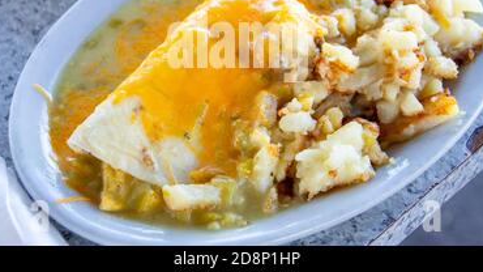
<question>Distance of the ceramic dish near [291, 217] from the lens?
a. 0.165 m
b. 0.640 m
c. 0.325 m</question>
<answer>b. 0.640 m</answer>
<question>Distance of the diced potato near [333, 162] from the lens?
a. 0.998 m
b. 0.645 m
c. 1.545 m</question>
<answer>b. 0.645 m</answer>
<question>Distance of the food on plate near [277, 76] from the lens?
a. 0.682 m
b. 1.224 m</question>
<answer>a. 0.682 m</answer>
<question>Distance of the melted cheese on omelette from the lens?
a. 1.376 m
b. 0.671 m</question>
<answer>b. 0.671 m</answer>
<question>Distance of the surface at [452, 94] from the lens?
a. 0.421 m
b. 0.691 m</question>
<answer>b. 0.691 m</answer>
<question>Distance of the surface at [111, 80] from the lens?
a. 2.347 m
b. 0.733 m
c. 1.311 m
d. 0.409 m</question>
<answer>b. 0.733 m</answer>
